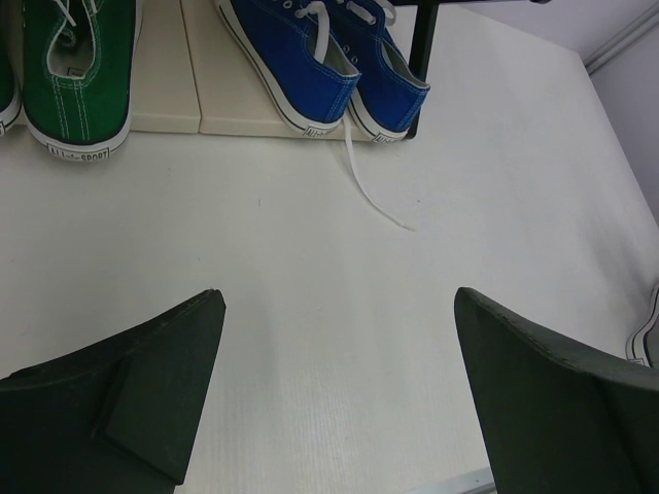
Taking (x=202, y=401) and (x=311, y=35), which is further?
(x=311, y=35)

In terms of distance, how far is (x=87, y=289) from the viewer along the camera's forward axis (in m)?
0.299

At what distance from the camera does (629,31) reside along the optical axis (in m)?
0.820

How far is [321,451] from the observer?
1.082 feet

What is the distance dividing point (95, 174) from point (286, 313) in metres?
0.199

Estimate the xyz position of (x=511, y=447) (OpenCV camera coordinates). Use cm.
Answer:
(4.5, 5.1, 10.1)

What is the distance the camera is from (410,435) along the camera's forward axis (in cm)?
36.8

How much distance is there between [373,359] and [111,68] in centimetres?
32.3

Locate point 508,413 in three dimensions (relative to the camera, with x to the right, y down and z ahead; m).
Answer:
(0.045, 0.043, 0.103)

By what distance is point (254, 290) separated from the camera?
35.5cm

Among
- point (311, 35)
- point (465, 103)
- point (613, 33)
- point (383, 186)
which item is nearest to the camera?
point (311, 35)

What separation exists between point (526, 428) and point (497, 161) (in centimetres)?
55.7

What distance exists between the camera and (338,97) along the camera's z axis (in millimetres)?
369

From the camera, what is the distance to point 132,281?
12.39 inches

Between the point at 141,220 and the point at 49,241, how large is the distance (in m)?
0.066

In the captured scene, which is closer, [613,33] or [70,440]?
[70,440]

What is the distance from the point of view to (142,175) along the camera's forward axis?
349mm

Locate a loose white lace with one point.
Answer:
(351, 157)
